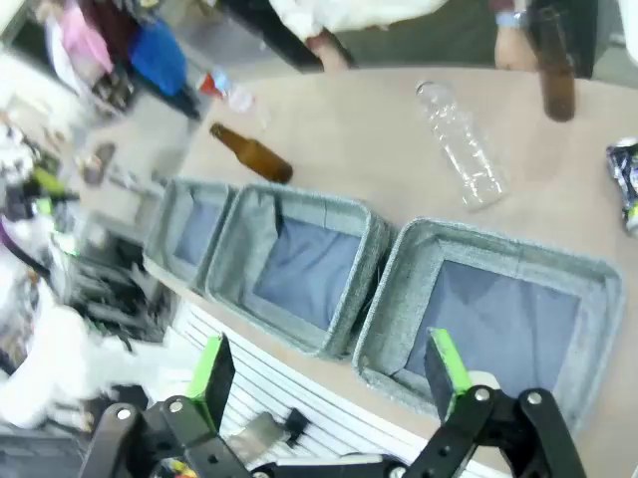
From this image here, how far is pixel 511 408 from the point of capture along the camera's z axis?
0.091m

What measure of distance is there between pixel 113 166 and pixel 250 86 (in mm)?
1345

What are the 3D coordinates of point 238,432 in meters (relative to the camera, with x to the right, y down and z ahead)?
(-0.160, 0.369, 0.636)

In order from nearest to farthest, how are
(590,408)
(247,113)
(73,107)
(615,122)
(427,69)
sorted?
(590,408), (615,122), (427,69), (247,113), (73,107)

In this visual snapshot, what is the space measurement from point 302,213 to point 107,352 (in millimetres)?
594

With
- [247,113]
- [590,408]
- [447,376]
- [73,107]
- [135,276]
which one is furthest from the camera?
[73,107]

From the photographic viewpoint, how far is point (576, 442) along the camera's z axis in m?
0.312

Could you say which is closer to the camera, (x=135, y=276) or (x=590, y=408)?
(x=590, y=408)

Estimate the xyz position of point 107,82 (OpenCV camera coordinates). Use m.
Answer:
(-2.684, -2.072, 3.672)

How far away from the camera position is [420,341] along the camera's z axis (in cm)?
46.6

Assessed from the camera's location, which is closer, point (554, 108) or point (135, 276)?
point (554, 108)

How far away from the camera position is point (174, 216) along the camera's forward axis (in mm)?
878

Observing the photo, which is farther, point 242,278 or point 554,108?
point 242,278

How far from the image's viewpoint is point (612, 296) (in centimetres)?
29.7

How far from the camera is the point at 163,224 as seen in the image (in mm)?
863

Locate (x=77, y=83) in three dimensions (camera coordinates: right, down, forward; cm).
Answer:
(-175.1, -117.8, 199.8)

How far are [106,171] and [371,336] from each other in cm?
193.8

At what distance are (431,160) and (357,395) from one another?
38.2 cm

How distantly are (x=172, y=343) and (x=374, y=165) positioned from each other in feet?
2.533

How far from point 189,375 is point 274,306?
44.7 cm

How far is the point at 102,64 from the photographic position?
2.012m

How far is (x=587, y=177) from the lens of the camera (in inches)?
15.63

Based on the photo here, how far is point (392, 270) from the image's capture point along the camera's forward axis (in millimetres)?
446
